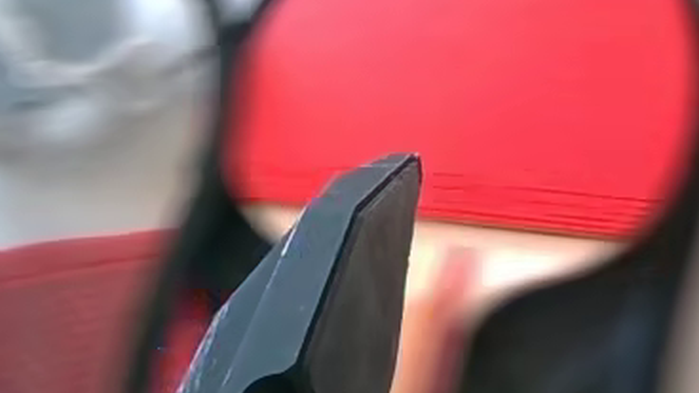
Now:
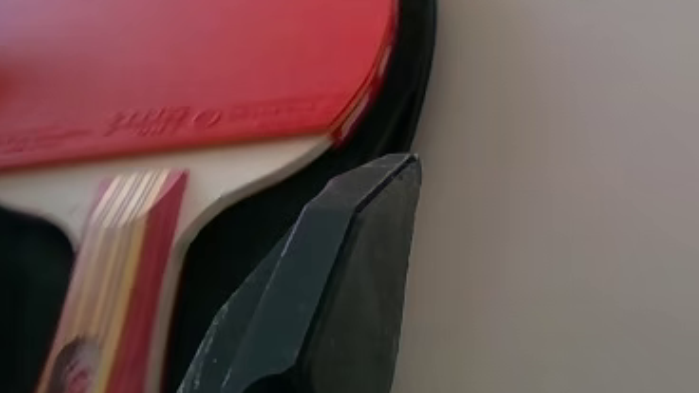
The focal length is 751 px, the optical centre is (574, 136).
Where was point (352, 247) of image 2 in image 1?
on the gripper
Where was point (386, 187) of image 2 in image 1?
on the gripper
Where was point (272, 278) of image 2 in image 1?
on the gripper
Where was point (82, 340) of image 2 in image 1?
out of view
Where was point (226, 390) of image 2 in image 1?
on the gripper
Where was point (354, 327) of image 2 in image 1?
on the gripper
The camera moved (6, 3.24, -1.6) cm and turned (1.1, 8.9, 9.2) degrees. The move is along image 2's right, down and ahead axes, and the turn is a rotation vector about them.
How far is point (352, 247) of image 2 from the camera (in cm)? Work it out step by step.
Match in image 1: it moves with the camera, so can't triangulate
Estimated depth ≈ 9.2 cm
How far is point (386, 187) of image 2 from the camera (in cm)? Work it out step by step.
Match in image 1: it moves with the camera, so can't triangulate
Estimated depth ≈ 10.7 cm
